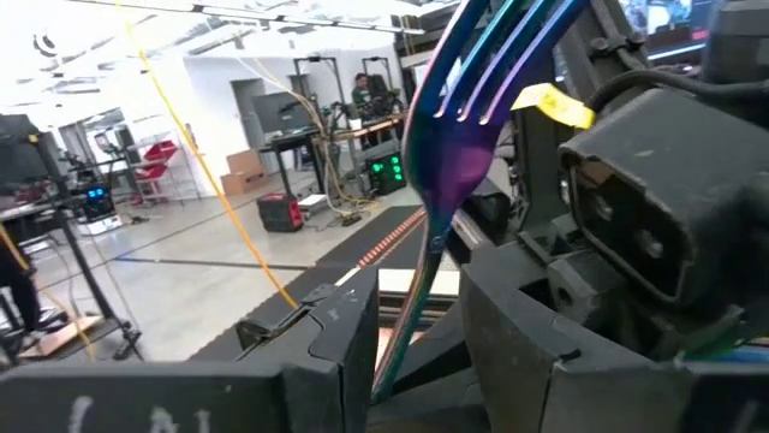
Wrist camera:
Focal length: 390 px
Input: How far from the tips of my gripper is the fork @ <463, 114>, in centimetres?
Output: 4.8 centimetres
